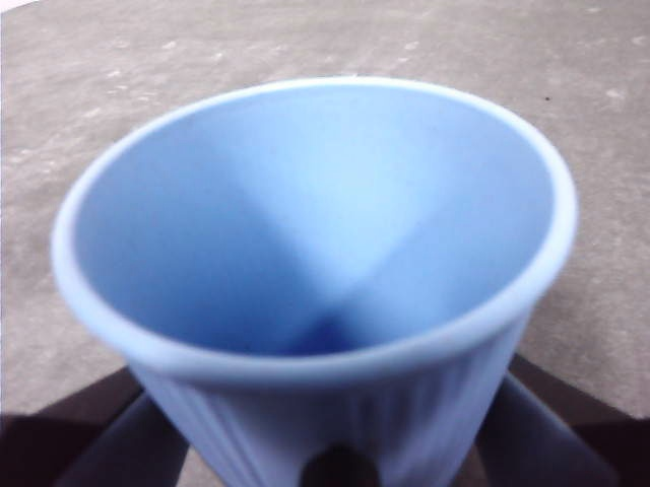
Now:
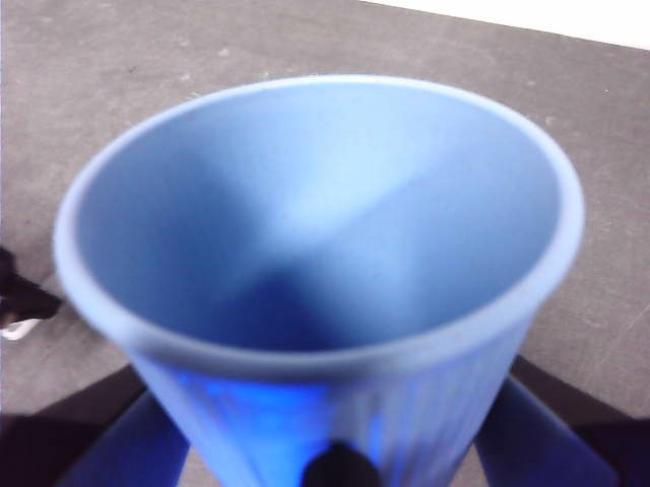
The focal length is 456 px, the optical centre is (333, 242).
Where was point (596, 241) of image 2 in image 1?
out of view
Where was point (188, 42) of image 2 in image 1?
[127, 42]
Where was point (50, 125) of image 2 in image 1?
out of view
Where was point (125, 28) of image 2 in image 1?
[58, 44]
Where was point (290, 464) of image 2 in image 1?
moved
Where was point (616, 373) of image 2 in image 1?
out of view
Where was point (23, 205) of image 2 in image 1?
out of view
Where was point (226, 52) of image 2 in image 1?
[172, 43]
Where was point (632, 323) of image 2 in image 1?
out of view
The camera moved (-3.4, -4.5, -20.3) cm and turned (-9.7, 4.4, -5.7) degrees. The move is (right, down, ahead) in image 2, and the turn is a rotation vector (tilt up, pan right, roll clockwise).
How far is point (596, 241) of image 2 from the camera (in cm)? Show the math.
In image 1: out of view, so can't triangulate
Depth by eye ≈ 42.3 cm
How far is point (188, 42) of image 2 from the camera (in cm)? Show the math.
In image 1: (127, 42)
Lens distortion: small
Corrected for the turn = (127, 42) rotated by (9.7, -4.4, 5.7) degrees = (87, -94)
Disparity in y = -94 - 42 = -136 px
Pixels from centre = -94 - 242 = -336 px
Depth = (focal length × move down - pixels from centre × move ahead) / disparity = (456 × (-4.5) - (-336) × (-20.3)) / (-136) = (-2052 - 6820.8) / (-136) = -8872.8 / (-136) = 65.2 cm
